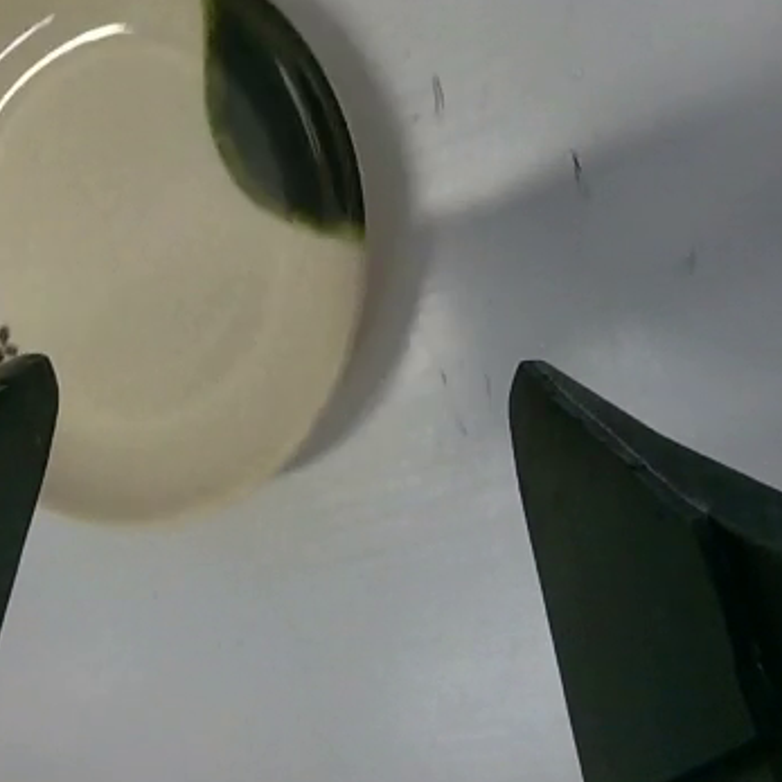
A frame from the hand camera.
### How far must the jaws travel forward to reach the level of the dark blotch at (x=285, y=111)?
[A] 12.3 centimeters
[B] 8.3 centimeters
B

